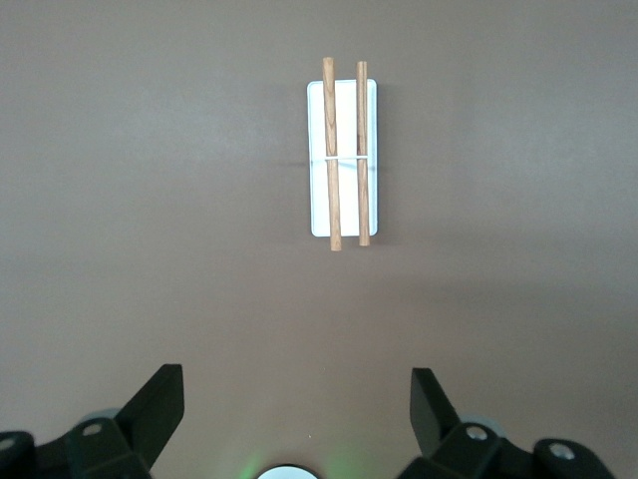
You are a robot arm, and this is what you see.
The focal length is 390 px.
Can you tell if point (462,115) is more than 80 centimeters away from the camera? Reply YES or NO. NO
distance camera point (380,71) Point (380,71) sits about 59.0 centimeters away.
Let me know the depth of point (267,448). 70.9 centimeters or so.
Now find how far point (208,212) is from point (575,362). 67.2 centimeters
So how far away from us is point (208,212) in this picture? Roughly 63.9 centimeters.
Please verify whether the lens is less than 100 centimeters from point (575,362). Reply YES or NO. YES
